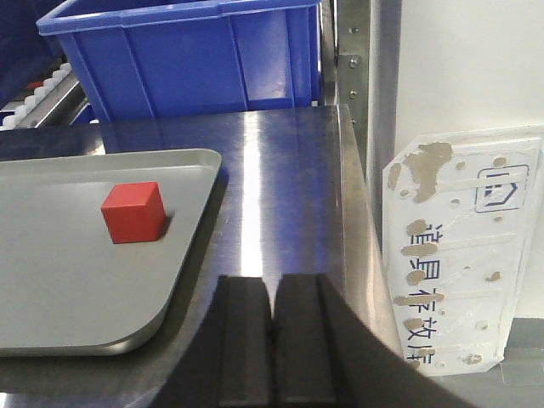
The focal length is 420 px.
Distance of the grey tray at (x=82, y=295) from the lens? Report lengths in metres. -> 0.303 m
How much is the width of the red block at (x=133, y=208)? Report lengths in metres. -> 0.048 m
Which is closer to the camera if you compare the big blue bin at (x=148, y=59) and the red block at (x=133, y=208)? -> the red block
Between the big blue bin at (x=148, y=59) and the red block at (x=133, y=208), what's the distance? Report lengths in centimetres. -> 29.4 cm
